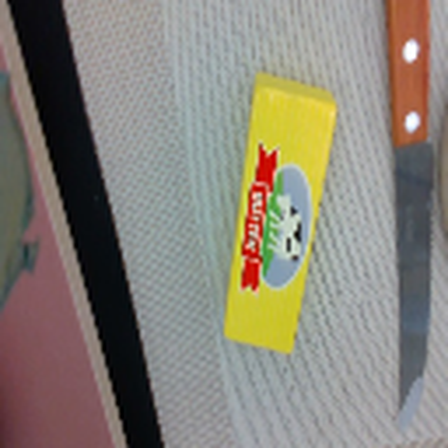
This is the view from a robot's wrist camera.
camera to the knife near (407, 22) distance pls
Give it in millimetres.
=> 183 mm.
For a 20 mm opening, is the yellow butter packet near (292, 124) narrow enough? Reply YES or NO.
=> NO.
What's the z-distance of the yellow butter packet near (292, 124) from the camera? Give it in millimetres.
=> 197 mm.
